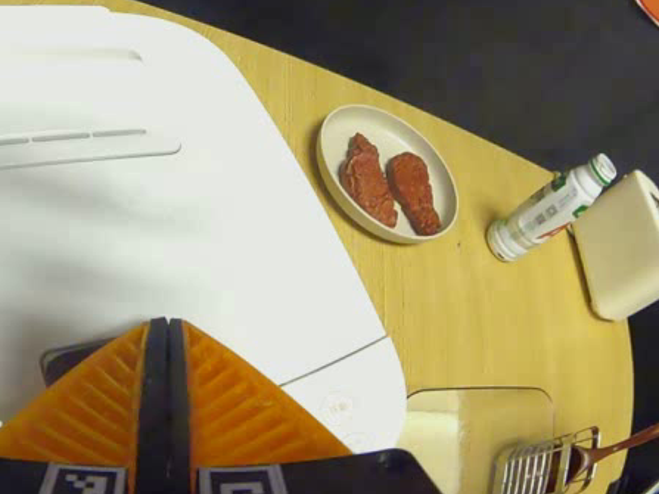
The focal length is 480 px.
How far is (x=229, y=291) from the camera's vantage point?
0.578 feet

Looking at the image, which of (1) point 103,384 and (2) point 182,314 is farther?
(2) point 182,314

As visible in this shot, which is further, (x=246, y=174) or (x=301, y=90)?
(x=301, y=90)

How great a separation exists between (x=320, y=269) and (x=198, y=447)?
0.117 m

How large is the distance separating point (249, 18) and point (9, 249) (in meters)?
0.643

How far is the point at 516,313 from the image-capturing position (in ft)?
1.918

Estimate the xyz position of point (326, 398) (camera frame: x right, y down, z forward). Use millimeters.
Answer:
(3, 66, 174)

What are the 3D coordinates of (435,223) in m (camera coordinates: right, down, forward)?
(0.127, -0.026, 0.555)

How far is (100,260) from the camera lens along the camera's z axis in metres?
0.155

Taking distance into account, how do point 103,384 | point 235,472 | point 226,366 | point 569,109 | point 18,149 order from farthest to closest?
point 569,109 → point 18,149 → point 226,366 → point 103,384 → point 235,472

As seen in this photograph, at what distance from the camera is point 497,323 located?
55.6 cm

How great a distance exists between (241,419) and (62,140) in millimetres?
144

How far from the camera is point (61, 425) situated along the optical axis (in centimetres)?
8.9

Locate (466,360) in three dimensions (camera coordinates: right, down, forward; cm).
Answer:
(15.9, 14.6, 50.1)

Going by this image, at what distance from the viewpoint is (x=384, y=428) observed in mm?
180

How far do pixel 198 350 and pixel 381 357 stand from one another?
8.6 cm

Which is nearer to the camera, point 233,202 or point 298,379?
point 298,379

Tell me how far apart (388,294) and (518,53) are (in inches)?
20.06

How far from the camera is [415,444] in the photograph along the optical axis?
0.412 meters

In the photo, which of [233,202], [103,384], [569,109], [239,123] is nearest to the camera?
[103,384]

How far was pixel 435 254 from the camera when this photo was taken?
1.842 ft

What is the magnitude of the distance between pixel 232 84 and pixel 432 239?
0.395 meters

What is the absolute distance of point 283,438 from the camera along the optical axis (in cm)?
10.1
